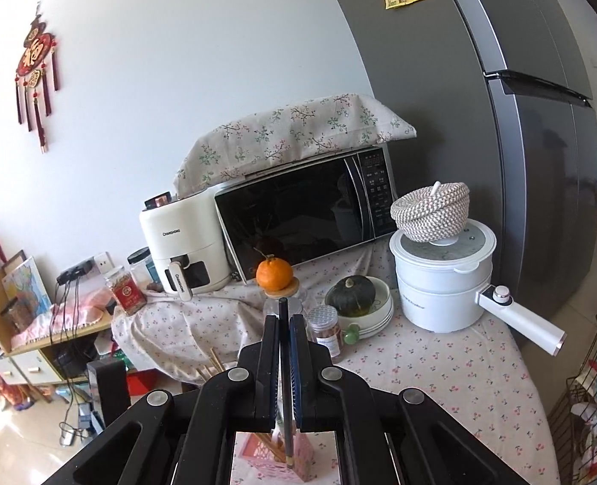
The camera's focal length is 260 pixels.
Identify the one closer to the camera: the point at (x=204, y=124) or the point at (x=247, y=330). The point at (x=247, y=330).
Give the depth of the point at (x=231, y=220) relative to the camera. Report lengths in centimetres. Roughly 62.7 cm.
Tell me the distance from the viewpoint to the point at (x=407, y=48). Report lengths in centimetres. Roughly 55.2 cm.
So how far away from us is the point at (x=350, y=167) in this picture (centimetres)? Roughly 62.8 cm.
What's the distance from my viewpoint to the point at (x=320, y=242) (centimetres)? Roughly 69.3 cm.
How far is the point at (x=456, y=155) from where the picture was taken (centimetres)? Roughly 58.3 cm.
